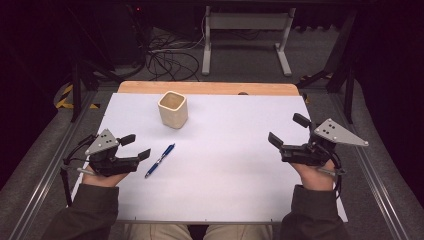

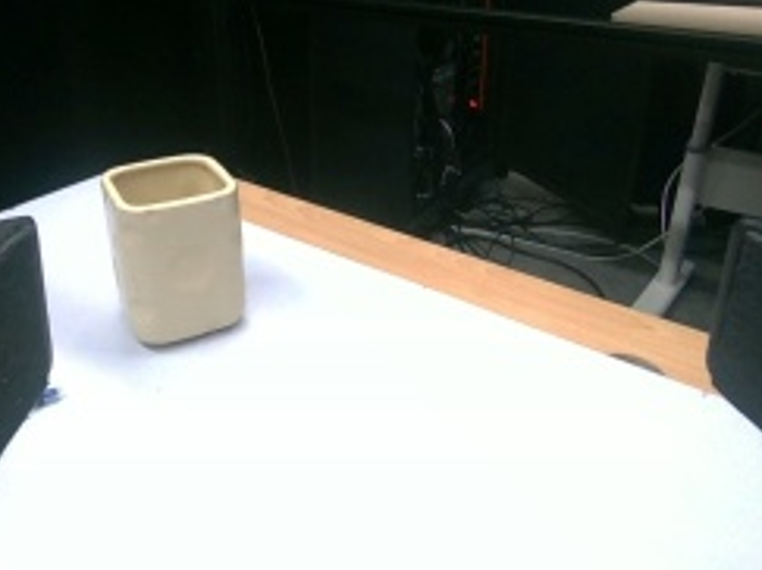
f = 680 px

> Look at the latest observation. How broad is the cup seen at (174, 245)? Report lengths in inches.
About 3.2 inches.
